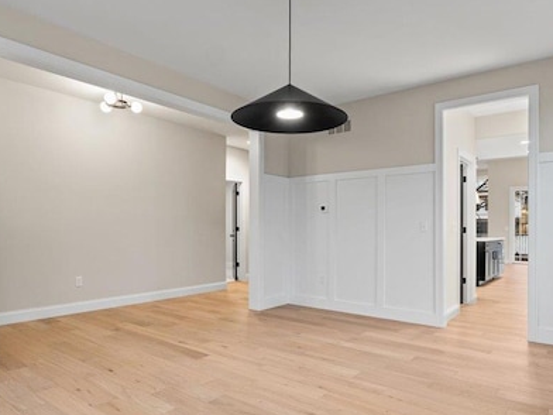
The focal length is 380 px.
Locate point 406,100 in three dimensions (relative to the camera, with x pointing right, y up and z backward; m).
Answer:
(1.60, 1.29, -4.66)

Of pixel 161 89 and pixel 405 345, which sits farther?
pixel 161 89

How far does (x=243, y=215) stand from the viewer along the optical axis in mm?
8322

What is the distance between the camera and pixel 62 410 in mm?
2350

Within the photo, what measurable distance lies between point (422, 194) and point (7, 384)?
13.9 ft

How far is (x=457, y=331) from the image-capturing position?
13.2ft

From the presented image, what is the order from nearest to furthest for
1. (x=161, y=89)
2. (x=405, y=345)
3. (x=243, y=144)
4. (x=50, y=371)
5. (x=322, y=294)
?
(x=50, y=371) → (x=405, y=345) → (x=161, y=89) → (x=322, y=294) → (x=243, y=144)

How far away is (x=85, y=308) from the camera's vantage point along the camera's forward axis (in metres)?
5.22

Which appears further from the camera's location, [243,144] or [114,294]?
[243,144]

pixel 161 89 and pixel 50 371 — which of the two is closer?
pixel 50 371

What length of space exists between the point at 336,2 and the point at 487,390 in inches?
118

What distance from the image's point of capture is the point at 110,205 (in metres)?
5.63

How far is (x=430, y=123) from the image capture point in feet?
14.6

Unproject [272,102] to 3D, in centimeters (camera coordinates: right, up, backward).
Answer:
(-1, 60, -226)

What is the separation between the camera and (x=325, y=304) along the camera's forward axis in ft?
17.2

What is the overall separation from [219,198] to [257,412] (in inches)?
199

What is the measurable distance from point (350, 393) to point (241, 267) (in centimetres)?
592

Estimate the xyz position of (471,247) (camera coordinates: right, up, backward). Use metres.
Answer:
(2.92, -0.60, -5.53)

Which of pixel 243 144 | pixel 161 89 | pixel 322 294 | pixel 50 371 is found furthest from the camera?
pixel 243 144

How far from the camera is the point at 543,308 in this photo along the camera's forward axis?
139 inches

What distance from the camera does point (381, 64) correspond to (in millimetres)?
3988

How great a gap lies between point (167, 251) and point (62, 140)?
6.98ft

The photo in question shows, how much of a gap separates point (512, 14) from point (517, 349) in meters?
2.87
